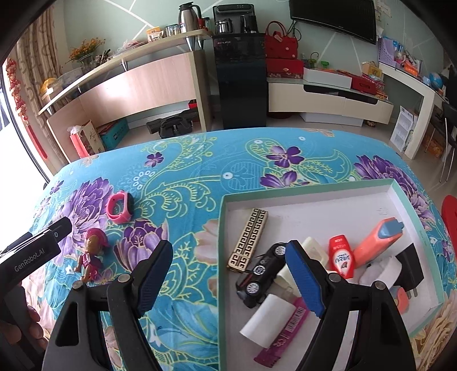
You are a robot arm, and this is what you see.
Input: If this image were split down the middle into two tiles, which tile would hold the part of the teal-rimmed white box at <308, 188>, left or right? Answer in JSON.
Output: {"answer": "right"}
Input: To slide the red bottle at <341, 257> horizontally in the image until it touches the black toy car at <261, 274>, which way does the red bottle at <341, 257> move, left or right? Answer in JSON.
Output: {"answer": "left"}
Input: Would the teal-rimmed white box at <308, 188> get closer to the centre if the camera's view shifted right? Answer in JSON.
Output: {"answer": "yes"}
